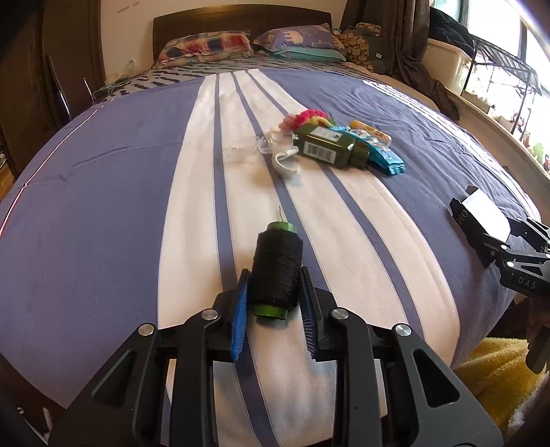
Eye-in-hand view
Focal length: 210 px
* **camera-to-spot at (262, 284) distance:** 10.1cm
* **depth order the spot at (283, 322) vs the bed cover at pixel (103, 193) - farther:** the bed cover at pixel (103, 193)
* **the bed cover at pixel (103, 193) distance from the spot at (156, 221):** 10.0cm
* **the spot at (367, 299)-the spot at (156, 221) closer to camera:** the spot at (367, 299)
